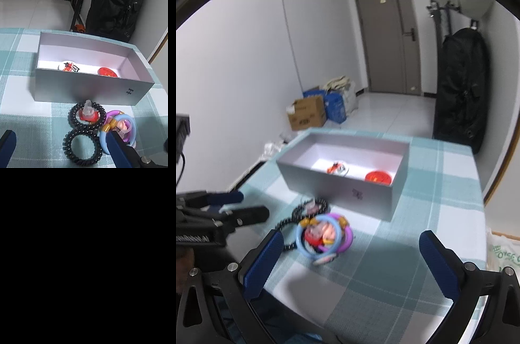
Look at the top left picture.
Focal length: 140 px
Measured from the camera, the checked tablecloth @ column 8, row 106 is one hundred sixty-three millimetres away.
The range from the camera to the grey box @ column 94, row 89 is one hundred eighty-seven millimetres.
The camera sees point column 42, row 141 at a depth of one hundred forty-nine millimetres.
